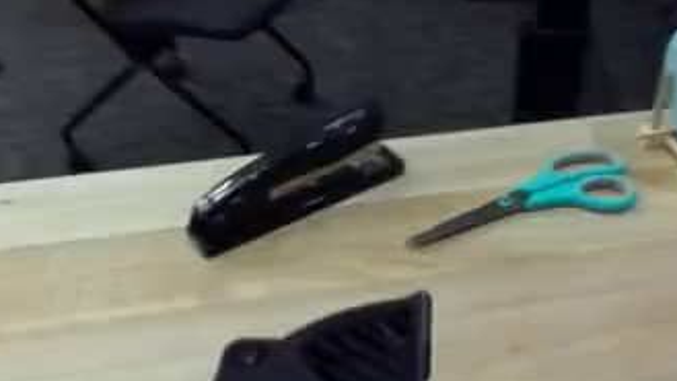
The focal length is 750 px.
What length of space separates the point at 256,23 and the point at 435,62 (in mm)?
849

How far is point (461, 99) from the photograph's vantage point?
2.153 metres

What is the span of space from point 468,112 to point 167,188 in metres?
1.592

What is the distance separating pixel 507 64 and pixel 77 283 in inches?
74.89

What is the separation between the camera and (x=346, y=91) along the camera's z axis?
2.232m

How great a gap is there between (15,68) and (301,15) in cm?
88.1

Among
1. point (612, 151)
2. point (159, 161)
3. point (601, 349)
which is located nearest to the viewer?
point (601, 349)

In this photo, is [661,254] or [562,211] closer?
[661,254]

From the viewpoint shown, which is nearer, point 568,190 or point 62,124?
point 568,190

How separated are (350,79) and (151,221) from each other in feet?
5.703

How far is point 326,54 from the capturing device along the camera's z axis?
239.0cm

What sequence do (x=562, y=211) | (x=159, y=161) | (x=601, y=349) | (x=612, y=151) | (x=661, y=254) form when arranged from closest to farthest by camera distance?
1. (x=601, y=349)
2. (x=661, y=254)
3. (x=562, y=211)
4. (x=612, y=151)
5. (x=159, y=161)

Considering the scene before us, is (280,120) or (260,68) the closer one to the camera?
(280,120)

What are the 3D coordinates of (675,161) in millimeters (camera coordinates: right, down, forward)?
(272, -24, 580)

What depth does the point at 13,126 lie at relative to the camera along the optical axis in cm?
219.2

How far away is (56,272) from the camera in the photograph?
21.76 inches

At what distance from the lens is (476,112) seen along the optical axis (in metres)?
2.100

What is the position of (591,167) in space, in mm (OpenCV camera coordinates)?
(200, -18, 575)

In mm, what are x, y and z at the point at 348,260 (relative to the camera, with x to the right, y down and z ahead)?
(8, 50, 533)

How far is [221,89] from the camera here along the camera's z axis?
89.80 inches

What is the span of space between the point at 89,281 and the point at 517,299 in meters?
0.296

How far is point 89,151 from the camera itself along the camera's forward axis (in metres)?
2.089

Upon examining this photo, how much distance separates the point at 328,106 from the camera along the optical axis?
2185 mm
